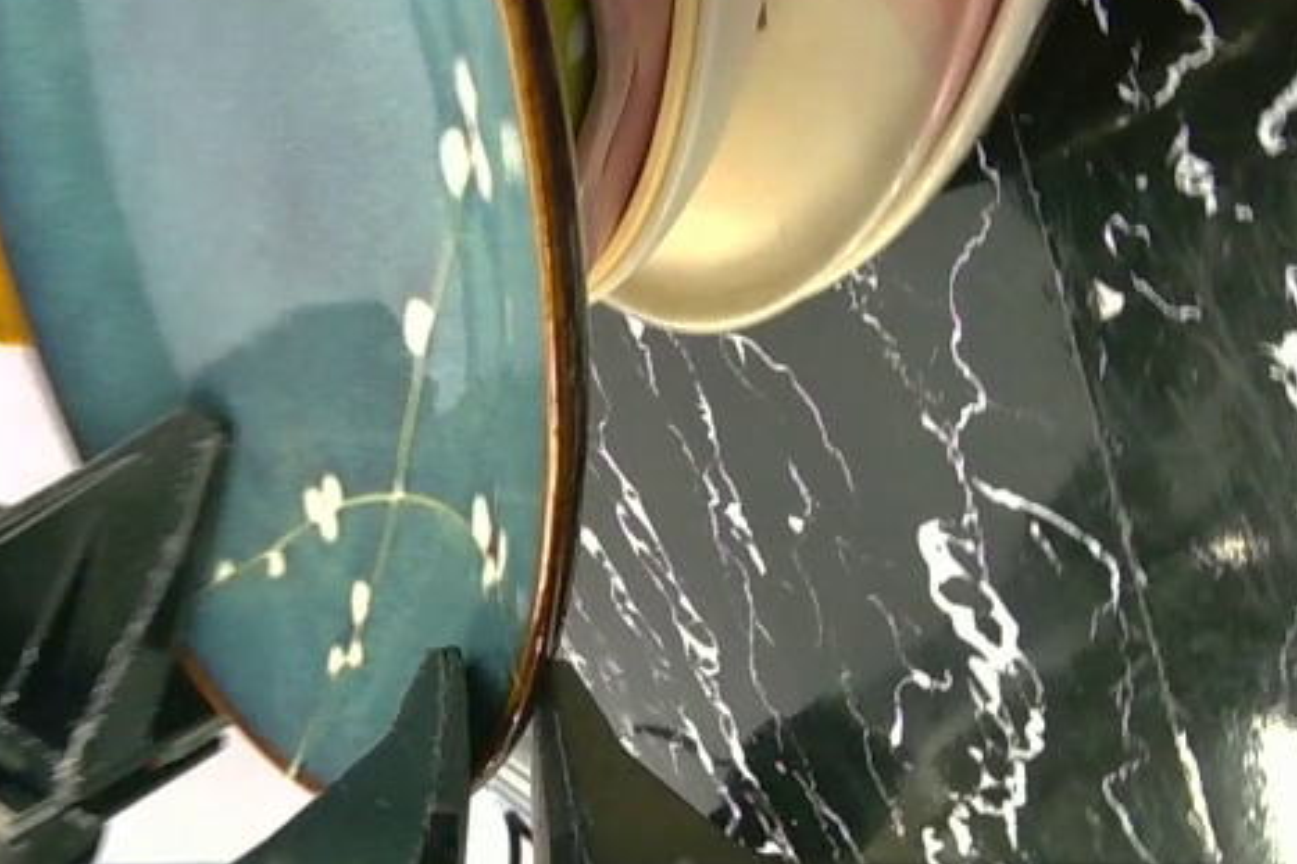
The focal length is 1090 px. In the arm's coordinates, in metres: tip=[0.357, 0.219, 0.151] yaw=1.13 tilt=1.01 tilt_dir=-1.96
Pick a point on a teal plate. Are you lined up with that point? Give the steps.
Teal plate: at (259, 76)
Going straight down, the gripper lands at: (1163, 298)
Offset right in the picture ≈ -0.096 m
Offset up in the picture ≈ 0.037 m
Picture right, in the arm's axes = (cos(yaw), sin(yaw)) = (cos(1.13), sin(1.13)) = (0.427, 0.904)
Picture up, in the arm's axes = (-sin(yaw), cos(yaw)) = (-0.904, 0.427)
Move = offset right × picture right + offset up × picture up = -0.096 × (0.427, 0.904) + 0.037 × (-0.904, 0.427) = (-0.074, -0.071) m
New position = tip + move = (0.357, 0.219) + (-0.074, -0.071) = (0.283, 0.148) m
Distance to move = √((-0.074)² + (-0.071)²) = 0.103 m
Lined up (within 0.02 m)? 0.103 ≥ 0.02, so no
